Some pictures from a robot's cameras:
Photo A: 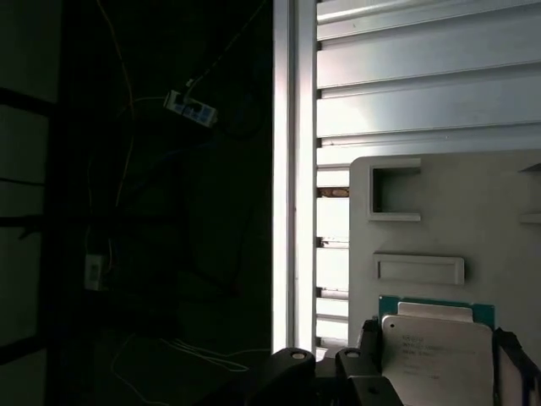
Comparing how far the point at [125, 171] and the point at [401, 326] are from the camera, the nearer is the point at [401, 326].
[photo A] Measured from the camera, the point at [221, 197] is 1.162 m away.
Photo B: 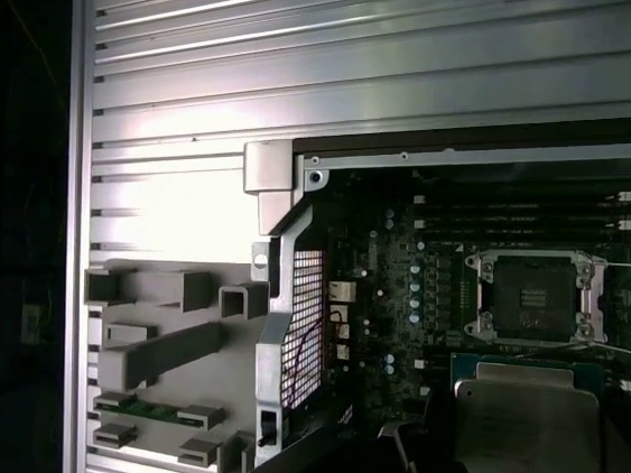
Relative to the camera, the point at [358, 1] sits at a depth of 0.391 m.
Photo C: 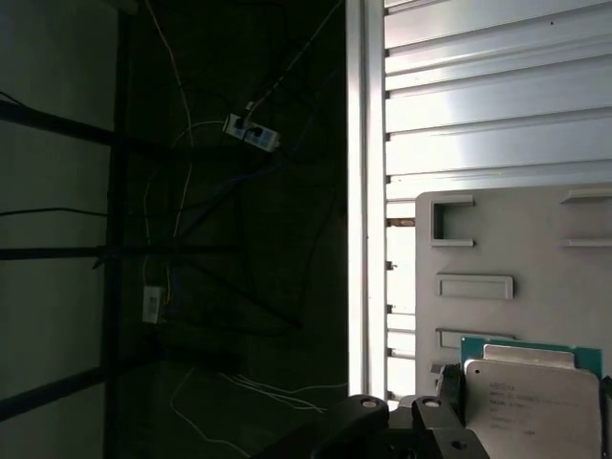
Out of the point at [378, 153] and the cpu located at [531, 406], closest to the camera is the cpu located at [531, 406].
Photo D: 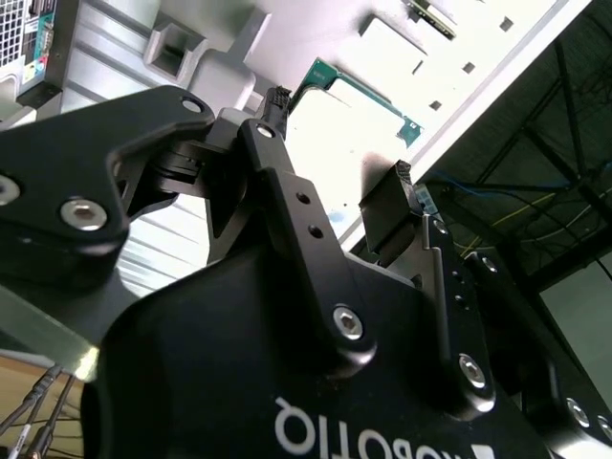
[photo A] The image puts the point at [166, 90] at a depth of 1.257 m.
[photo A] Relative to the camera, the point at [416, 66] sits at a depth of 0.227 m.
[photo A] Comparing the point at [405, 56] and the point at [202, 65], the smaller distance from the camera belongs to the point at [405, 56].
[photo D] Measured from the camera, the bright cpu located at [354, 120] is 0.144 m away.
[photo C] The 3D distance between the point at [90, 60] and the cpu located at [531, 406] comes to 1.761 m.
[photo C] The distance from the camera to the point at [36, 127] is 1.243 m.
